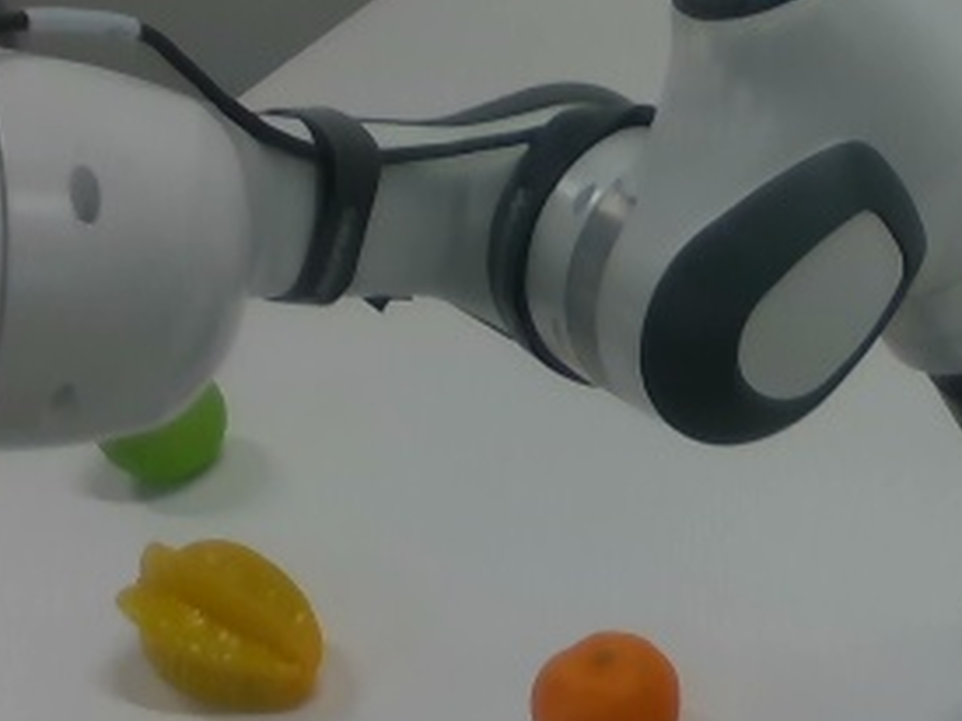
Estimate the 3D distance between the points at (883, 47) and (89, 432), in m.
0.281
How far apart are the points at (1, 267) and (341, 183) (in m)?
0.192
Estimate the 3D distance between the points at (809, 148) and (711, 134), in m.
0.033
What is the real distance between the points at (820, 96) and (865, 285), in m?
0.064
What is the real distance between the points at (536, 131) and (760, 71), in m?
0.110
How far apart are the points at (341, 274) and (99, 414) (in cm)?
17.0
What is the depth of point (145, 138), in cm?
56.1
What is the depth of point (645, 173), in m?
0.699
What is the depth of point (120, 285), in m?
0.549
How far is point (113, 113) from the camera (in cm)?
56.0
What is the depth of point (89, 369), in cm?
55.3
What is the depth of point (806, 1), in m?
0.676
